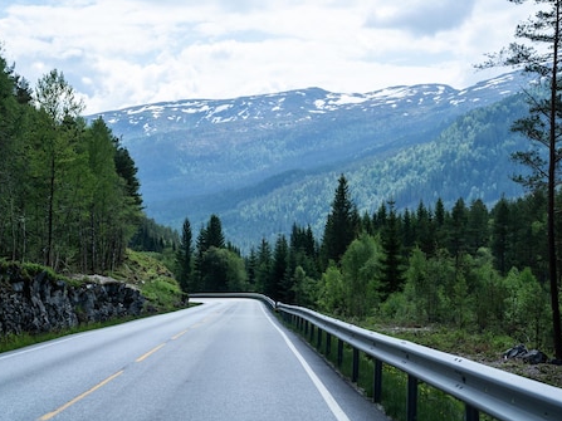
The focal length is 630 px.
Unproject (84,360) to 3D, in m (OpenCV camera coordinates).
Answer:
(-4.13, 3.15, 13.52)

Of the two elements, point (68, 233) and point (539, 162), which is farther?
point (68, 233)

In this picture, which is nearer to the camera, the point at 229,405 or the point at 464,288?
the point at 229,405

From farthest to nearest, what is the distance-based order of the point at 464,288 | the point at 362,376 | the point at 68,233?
the point at 68,233 > the point at 464,288 > the point at 362,376

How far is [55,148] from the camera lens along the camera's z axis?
3486 cm

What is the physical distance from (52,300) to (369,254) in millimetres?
50833

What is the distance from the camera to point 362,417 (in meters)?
7.69

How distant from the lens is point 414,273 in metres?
59.1

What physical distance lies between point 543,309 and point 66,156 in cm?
2686

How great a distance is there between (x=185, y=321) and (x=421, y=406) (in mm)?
22786

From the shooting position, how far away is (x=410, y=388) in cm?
744

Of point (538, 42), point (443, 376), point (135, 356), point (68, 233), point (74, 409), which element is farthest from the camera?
point (68, 233)

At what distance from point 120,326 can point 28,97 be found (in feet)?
114

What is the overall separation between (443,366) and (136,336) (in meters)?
15.6

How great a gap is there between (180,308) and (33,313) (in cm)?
3086

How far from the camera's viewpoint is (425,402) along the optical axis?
8724 mm

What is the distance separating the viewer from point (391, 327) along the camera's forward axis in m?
33.4

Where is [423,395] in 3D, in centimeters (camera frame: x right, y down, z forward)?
(224, 291, 997)

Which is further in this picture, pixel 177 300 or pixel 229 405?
pixel 177 300

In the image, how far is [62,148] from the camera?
35.2 m

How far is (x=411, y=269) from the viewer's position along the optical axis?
6121 cm

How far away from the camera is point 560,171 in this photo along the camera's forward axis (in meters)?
20.7

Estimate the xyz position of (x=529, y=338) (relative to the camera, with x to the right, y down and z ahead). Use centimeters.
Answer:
(1339, 689, 3380)
